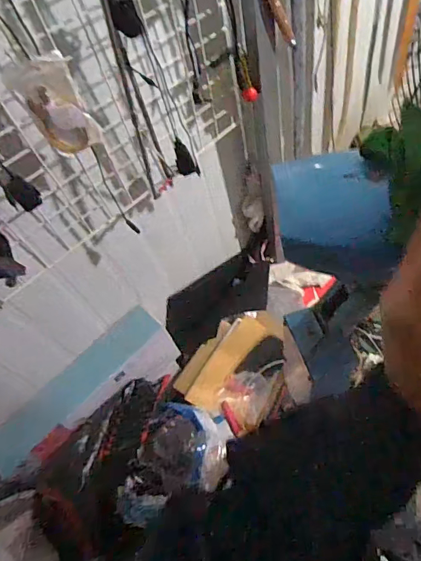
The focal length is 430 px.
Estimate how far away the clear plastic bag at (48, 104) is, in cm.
60.7
